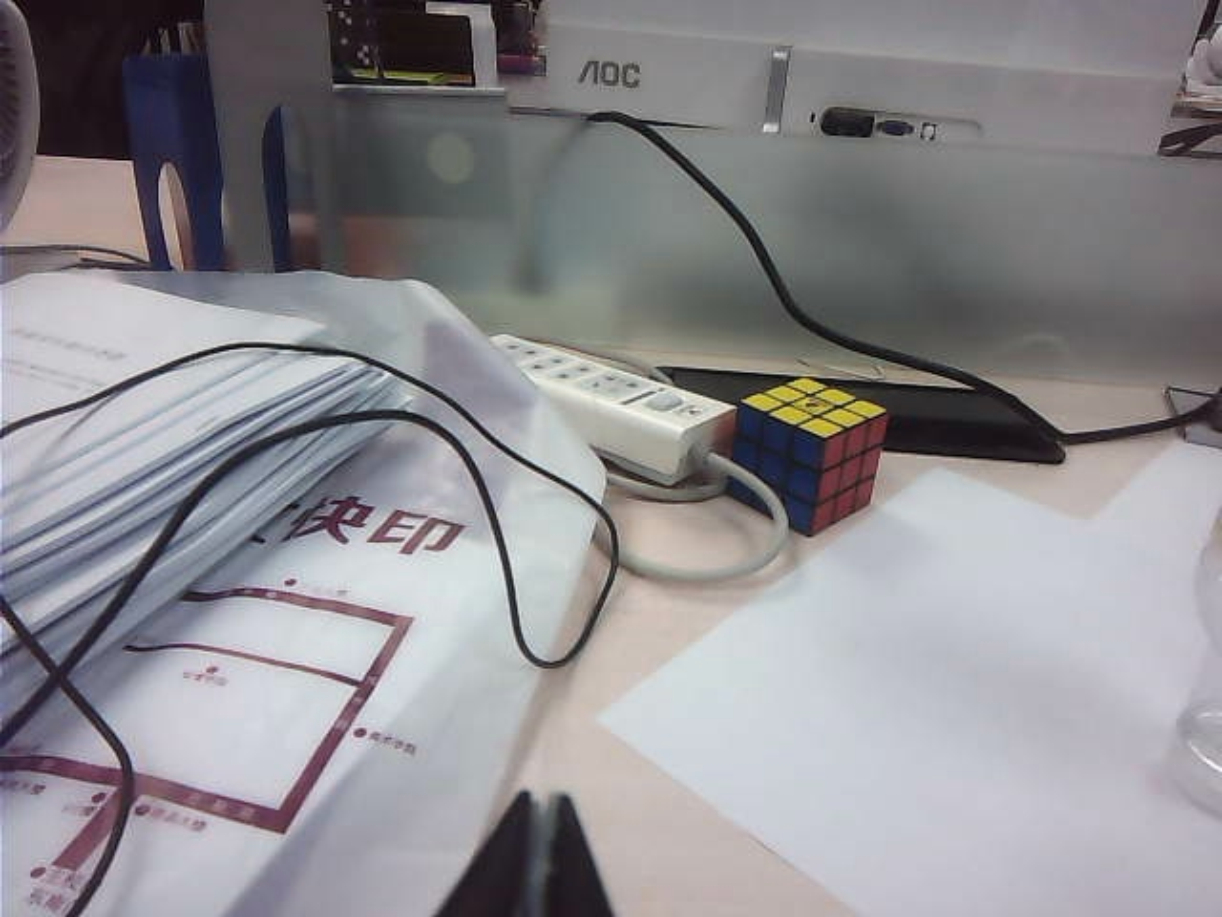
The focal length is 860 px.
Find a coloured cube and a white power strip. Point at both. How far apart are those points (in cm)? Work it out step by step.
Coloured cube: pixel (808, 438), depth ~ 42.9 cm
White power strip: pixel (655, 428), depth ~ 46.0 cm
Offset across the image ~ 7.5 cm
Depth offset = 46.0 - 42.9 = 3.1 cm
Distance = sqrt(offset across the image**2 + depth offset**2) = sqrt(7.5**2 + 3.1**2) = 8.1 cm
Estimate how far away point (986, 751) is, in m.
0.323
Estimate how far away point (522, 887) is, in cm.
8.2
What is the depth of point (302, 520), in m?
0.387
